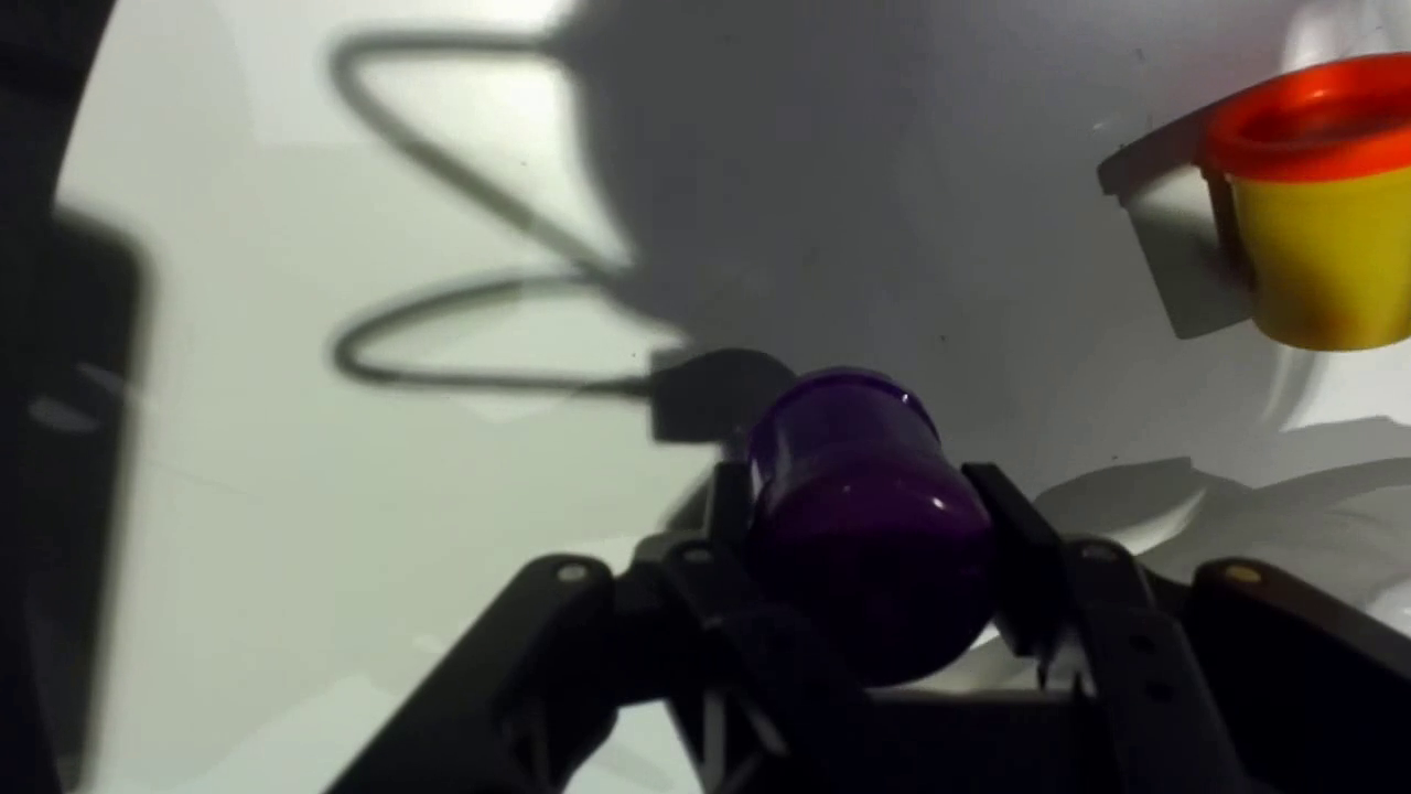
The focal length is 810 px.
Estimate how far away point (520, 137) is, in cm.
20.5
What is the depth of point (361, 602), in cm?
25.7
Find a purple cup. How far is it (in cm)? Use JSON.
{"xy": [861, 496], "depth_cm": 13.5}
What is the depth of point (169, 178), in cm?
20.9
